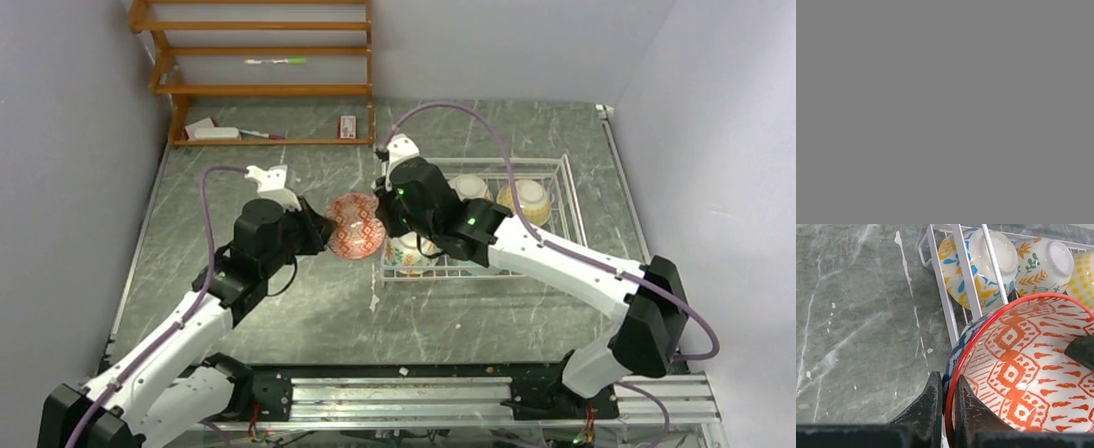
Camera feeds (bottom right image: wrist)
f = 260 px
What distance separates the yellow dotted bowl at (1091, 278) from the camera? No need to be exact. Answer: I'd estimate 17 inches.
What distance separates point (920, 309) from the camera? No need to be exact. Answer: I'd estimate 14 inches.
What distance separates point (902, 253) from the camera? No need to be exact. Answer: I'd estimate 14 inches.
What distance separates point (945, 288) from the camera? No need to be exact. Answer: I'd estimate 12 inches.
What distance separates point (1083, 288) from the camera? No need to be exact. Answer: I'd estimate 17 inches.
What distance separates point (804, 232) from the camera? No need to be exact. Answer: I'd estimate 12 inches.
